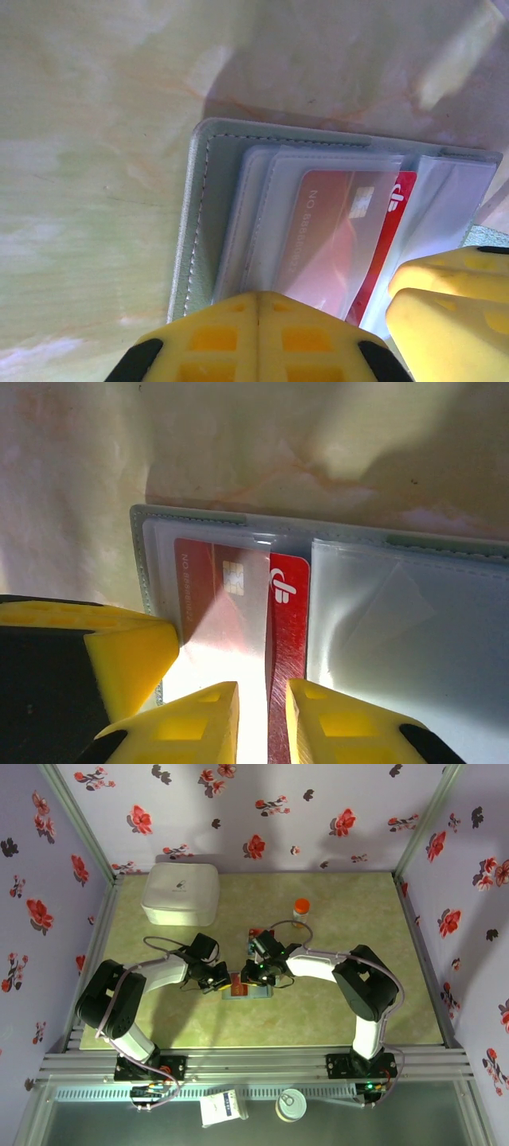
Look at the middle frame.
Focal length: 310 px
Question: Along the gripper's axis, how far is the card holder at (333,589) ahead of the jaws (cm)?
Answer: It's 0.7 cm.

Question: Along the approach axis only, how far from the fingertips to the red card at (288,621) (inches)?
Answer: 0.5 in from the fingertips.

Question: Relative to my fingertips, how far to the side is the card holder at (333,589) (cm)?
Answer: Roughly 2.0 cm to the right.

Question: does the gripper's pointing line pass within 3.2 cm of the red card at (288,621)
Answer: Yes.

